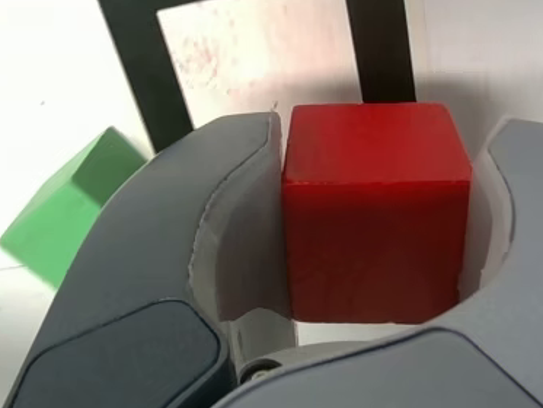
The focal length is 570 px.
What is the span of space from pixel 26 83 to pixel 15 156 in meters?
0.032

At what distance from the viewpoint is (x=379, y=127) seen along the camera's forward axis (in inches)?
5.35

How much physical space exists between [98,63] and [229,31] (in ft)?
0.158

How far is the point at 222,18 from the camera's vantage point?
18.4 cm

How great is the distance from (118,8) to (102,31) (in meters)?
0.010

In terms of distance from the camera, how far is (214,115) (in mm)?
204

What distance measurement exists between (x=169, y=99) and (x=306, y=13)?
5.7 centimetres

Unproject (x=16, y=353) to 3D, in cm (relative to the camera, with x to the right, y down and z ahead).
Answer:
(-12.3, 7.2, 28.1)

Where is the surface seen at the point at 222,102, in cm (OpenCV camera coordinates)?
(-1.7, -3.6, 20.1)

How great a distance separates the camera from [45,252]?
19.2 centimetres

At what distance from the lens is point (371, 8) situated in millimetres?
179

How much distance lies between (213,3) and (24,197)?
112 mm

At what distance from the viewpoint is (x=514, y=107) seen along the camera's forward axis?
0.634 feet

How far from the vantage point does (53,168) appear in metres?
0.221

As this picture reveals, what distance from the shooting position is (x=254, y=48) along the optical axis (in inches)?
7.44

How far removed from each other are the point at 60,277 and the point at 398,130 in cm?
12.8

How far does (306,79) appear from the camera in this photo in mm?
194

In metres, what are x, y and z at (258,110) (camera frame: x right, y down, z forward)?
(-0.005, -0.034, 0.201)

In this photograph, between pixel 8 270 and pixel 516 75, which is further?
pixel 8 270
